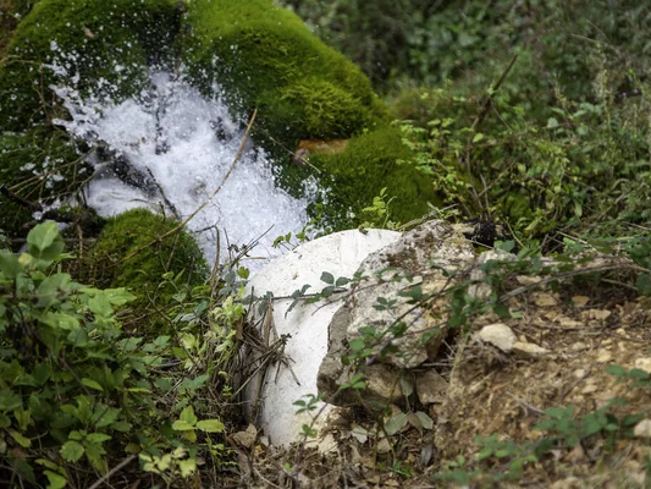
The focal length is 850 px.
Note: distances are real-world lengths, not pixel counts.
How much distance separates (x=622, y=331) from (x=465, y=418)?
0.52 m

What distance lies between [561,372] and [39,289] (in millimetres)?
1424

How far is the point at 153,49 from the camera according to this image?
4478mm

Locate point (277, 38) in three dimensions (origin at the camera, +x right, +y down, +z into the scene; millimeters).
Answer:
(-250, -1079, 4449)

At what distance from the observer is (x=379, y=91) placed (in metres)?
6.12

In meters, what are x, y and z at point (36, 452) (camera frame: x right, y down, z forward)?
(-0.80, 0.57, 2.35)

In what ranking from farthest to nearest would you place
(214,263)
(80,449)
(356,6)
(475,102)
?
(356,6), (475,102), (214,263), (80,449)

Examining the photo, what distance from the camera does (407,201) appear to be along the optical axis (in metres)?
4.07

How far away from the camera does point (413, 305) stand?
2.67 meters

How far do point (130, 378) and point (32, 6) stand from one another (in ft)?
8.65

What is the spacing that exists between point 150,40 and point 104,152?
703mm

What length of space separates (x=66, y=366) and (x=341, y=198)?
6.35 ft

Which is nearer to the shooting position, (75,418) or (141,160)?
(75,418)

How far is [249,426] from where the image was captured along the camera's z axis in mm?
2928

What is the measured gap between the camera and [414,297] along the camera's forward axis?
2432 millimetres

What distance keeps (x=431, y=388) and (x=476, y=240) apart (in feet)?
4.05

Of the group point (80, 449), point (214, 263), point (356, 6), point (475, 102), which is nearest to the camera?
point (80, 449)

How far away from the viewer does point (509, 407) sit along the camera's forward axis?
2323mm

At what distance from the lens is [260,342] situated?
3.08 metres

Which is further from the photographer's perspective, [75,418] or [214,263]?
[214,263]

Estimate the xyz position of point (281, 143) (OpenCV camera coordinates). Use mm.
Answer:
(-218, -500, 4207)

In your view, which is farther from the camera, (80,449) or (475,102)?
(475,102)

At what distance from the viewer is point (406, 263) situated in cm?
283
